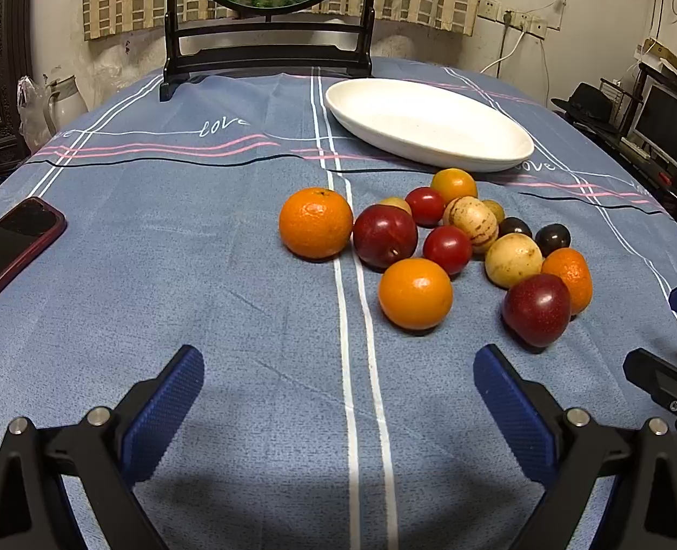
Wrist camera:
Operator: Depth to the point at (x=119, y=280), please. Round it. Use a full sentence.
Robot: The camera is separated from the point at (x=119, y=280) by 17 cm.
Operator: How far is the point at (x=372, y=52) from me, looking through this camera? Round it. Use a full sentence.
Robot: Looking through the camera, the point at (x=372, y=52) is about 103 cm away.
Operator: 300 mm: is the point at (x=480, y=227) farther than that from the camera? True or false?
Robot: false
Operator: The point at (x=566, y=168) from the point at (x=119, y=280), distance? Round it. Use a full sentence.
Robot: The point at (x=566, y=168) and the point at (x=119, y=280) sit about 48 cm from each other.
